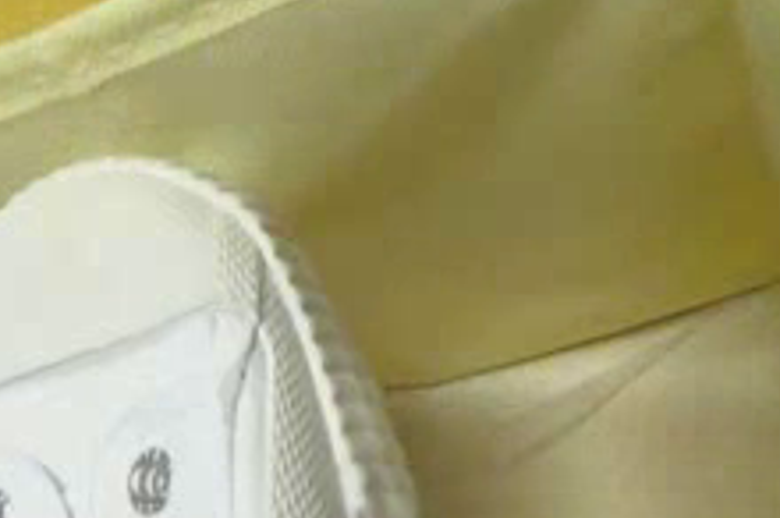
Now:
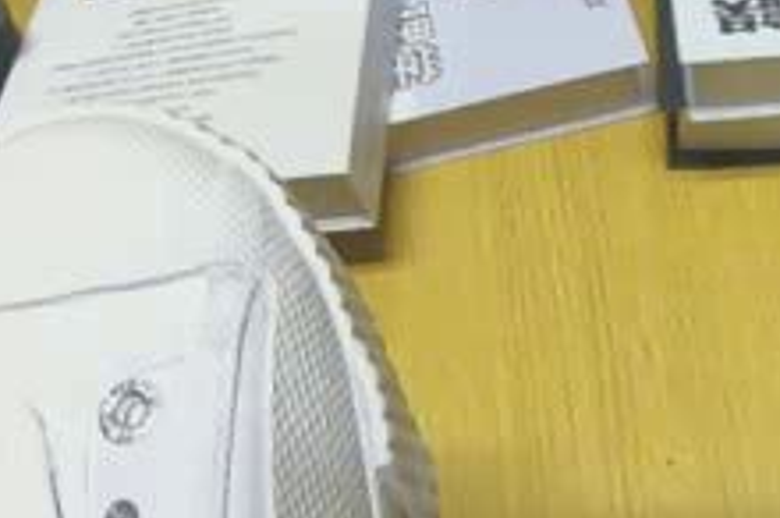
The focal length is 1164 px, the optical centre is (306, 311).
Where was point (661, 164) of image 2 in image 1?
out of view
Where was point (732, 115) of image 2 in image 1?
out of view
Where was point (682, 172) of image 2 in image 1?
out of view
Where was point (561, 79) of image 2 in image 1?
out of view
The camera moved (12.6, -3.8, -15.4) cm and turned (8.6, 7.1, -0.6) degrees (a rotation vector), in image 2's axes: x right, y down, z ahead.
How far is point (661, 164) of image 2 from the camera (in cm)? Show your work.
Match in image 1: out of view, so can't triangulate
Depth ≈ 43.6 cm
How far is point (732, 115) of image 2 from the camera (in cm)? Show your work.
Match in image 1: out of view, so can't triangulate
Depth ≈ 39.3 cm
